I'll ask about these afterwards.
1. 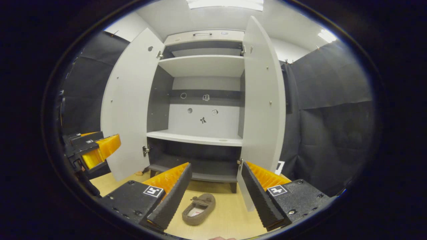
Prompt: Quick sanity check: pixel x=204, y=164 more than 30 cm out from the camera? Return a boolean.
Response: True

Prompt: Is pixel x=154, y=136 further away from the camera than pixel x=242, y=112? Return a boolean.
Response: False

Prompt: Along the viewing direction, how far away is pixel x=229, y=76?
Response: 67.7 cm.

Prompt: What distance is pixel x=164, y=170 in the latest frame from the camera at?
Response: 43.9 cm.

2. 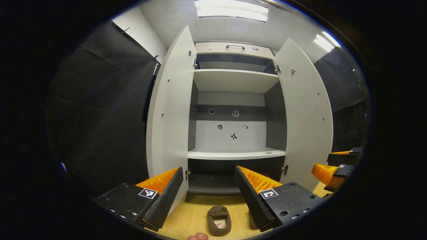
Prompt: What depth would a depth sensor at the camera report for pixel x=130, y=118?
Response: 67.9 cm.

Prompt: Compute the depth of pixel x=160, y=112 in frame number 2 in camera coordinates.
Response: 20.7 cm.

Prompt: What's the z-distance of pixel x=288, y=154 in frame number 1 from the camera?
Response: 90.3 cm.

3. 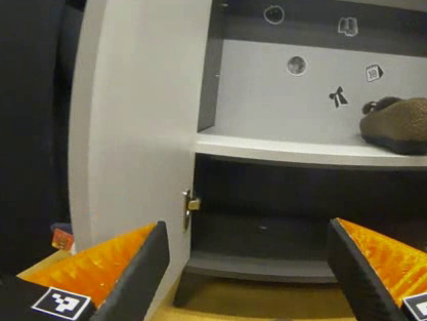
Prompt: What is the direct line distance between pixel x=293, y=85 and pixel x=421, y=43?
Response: 33.7 cm.

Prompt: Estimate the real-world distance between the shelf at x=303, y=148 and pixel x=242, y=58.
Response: 34.6 cm.

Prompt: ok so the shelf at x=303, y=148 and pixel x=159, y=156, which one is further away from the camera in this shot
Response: The shelf at x=303, y=148.

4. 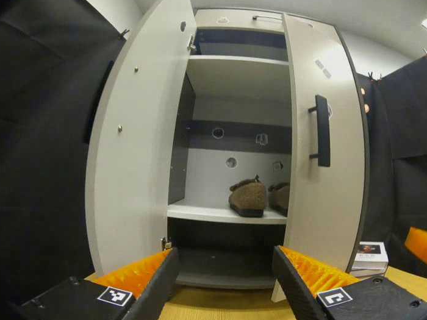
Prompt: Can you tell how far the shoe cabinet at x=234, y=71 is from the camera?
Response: 54.4 cm.

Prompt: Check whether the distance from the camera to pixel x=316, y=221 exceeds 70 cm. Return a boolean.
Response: False

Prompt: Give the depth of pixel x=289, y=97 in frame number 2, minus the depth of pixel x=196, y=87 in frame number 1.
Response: -30.6 cm.

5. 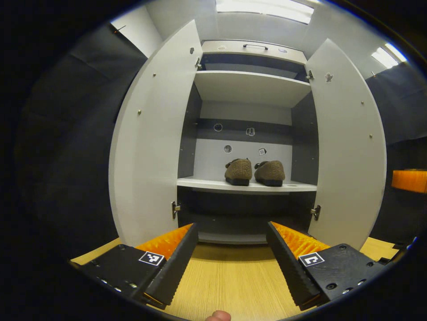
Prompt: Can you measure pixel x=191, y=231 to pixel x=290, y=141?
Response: 74.7 cm.

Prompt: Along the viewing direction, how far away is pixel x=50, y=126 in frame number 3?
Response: 89.0 cm.

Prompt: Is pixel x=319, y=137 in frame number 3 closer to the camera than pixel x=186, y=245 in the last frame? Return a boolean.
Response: False

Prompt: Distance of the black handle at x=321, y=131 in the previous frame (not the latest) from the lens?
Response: 32.2 cm.

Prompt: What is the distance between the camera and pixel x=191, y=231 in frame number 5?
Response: 13.0 cm.

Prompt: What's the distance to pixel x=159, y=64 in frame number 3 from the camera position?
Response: 25.3 cm.

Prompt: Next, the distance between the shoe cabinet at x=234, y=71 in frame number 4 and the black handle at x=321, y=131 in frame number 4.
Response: 36.2 cm.

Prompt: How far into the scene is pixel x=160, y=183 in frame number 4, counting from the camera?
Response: 39.0 cm.

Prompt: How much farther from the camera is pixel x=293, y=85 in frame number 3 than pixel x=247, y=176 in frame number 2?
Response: 57.8 cm.

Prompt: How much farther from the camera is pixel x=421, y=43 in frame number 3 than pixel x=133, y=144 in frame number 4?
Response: 34.3 cm.

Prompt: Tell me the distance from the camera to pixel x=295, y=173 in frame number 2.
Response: 29.4 cm.

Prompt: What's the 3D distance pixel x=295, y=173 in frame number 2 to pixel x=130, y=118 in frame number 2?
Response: 111.9 cm.

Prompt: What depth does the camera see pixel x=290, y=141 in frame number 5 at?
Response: 69.5 cm.

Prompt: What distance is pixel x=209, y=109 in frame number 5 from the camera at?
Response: 73.7 cm.

